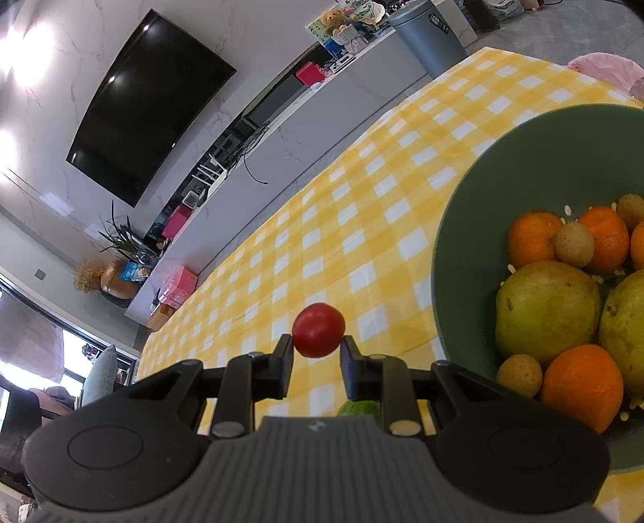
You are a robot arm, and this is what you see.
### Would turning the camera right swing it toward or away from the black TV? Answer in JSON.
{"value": "away from"}

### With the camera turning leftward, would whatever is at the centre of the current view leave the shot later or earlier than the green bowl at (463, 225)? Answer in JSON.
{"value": "later"}

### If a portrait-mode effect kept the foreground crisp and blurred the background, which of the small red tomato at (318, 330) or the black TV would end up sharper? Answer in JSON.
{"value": "the small red tomato"}

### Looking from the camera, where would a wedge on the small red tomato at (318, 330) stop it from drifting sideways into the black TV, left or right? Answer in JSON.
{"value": "left"}

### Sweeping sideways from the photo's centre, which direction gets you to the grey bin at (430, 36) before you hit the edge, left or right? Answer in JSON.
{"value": "right"}

